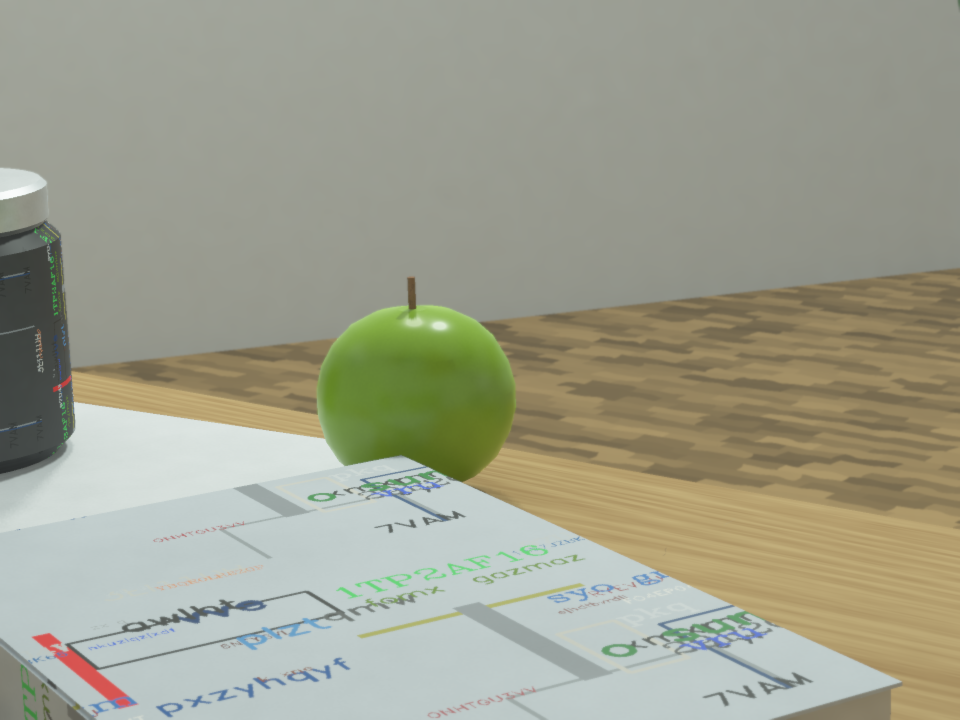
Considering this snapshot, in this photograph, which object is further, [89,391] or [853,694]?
[89,391]

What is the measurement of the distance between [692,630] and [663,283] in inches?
132.90

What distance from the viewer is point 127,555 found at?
60.8 cm

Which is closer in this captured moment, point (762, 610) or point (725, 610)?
point (725, 610)

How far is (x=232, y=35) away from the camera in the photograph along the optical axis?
355.3 cm

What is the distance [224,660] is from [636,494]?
23.2 cm

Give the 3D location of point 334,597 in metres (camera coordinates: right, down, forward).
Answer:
(-0.036, 0.059, 0.570)

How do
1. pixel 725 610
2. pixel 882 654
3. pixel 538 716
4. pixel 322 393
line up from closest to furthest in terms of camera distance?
pixel 538 716, pixel 725 610, pixel 882 654, pixel 322 393

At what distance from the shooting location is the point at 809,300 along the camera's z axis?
387.1cm

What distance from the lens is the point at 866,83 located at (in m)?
3.952

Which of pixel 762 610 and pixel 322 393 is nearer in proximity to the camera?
pixel 762 610

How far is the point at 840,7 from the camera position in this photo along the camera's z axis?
3.904m

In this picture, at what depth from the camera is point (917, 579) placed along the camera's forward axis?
644mm

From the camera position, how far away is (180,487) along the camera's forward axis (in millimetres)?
749

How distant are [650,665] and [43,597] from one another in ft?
0.528

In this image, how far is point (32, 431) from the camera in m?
0.771

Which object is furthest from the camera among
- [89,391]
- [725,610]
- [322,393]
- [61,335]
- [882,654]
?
[89,391]

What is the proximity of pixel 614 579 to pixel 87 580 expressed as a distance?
136mm

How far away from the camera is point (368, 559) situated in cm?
59.8

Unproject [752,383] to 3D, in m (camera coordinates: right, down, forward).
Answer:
(0.397, 0.034, 3.333)

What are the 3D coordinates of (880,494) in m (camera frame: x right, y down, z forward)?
(0.487, 0.164, 2.781)

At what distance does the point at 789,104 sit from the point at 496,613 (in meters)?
3.432

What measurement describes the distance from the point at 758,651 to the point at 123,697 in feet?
0.473
